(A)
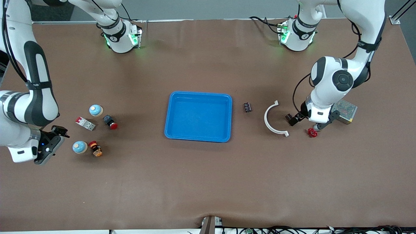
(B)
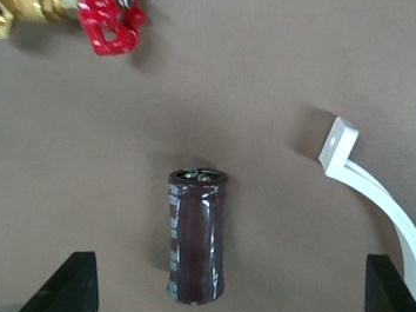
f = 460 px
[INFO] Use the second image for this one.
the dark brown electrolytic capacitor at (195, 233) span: 6.7 cm
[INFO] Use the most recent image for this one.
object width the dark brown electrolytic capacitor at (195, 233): 2.5 cm
